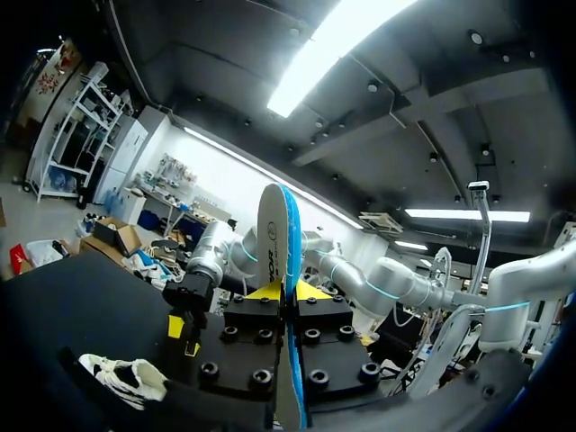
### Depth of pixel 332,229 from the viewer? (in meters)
5.84

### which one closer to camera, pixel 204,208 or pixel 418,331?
pixel 418,331

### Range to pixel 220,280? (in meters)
0.44

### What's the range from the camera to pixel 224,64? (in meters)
2.48

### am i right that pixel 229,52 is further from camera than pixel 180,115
no

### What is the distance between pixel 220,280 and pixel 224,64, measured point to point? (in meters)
3.58

